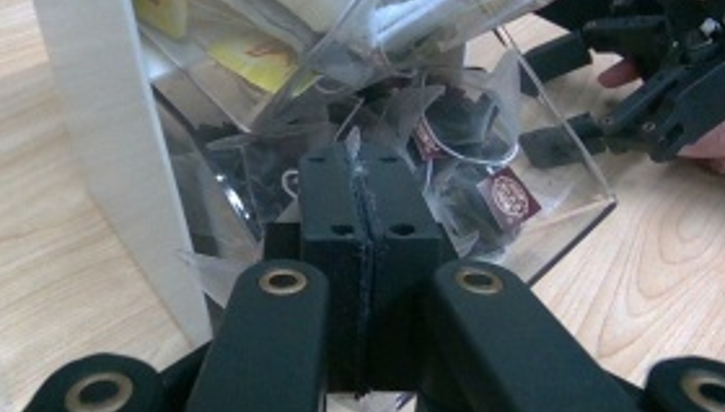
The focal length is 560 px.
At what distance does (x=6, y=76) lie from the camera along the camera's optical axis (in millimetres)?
307

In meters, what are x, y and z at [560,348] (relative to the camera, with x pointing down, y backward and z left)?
(0.015, -0.064, -0.021)

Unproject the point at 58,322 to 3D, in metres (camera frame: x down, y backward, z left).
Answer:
(0.049, -0.220, 0.126)

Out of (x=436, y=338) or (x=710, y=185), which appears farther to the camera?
(x=710, y=185)

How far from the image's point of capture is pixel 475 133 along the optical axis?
0.208 meters

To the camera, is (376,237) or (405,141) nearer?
(376,237)

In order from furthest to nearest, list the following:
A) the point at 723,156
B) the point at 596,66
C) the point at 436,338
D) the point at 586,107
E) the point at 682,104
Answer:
the point at 596,66 → the point at 586,107 → the point at 723,156 → the point at 682,104 → the point at 436,338

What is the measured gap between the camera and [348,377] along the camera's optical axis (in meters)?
0.086

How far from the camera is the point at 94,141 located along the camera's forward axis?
210 millimetres

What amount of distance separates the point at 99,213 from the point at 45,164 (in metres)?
0.046

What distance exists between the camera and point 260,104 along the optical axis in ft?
0.426

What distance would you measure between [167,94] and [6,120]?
200 millimetres

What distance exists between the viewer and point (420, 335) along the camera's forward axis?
0.085 metres

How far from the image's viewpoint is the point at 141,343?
222mm

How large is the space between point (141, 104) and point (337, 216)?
0.086 m

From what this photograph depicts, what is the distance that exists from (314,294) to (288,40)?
81mm

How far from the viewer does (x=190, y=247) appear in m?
0.172
